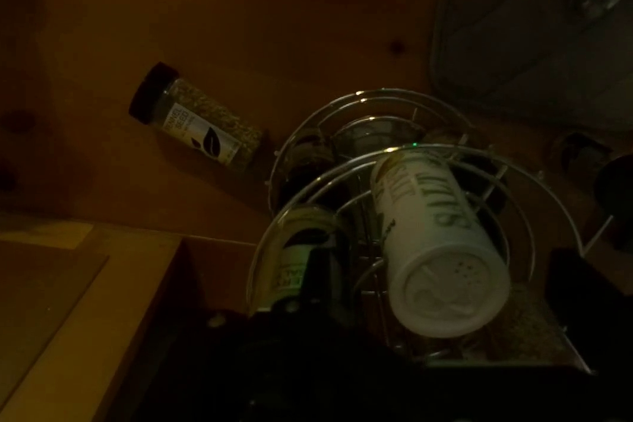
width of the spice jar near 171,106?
Approximately 3.7cm
